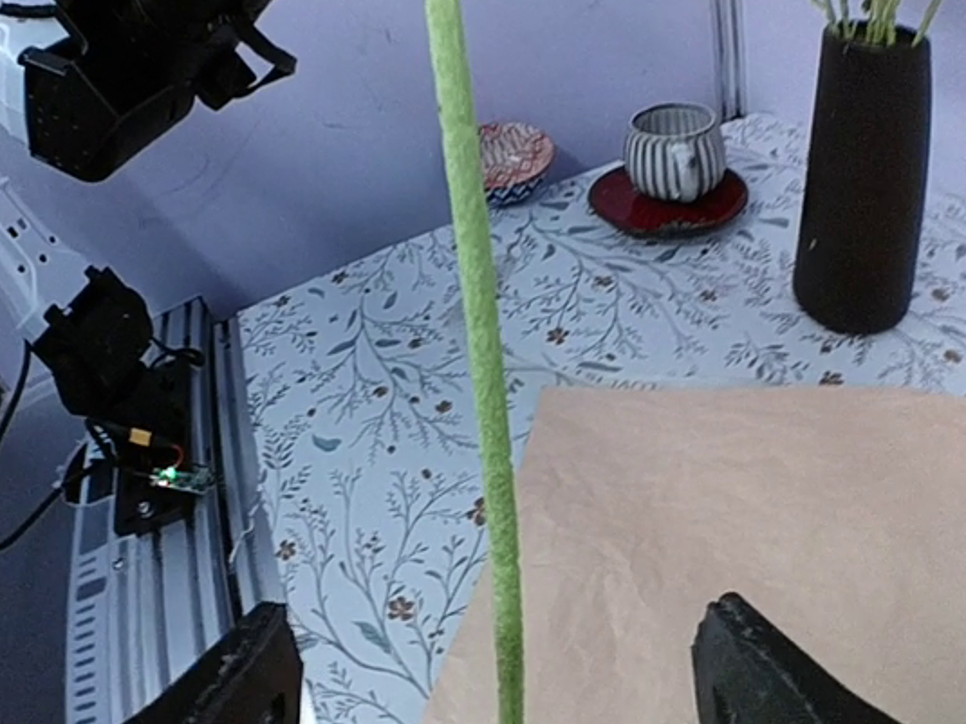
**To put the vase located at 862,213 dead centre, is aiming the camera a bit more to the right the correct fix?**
yes

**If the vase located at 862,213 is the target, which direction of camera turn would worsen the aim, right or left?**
left

